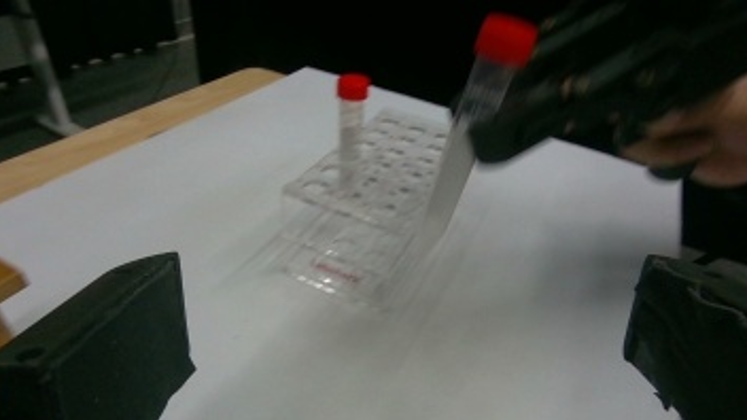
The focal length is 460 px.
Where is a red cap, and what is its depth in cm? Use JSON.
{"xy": [508, 35], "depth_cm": 17.1}
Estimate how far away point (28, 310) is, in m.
0.289
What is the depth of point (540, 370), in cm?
29.1
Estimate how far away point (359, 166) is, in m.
0.325
